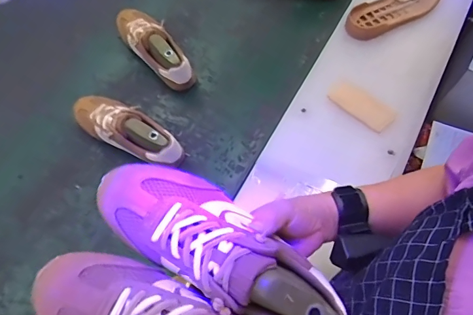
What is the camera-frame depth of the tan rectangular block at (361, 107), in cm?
75.8
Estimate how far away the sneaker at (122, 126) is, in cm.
74.2
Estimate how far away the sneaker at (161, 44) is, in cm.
84.0
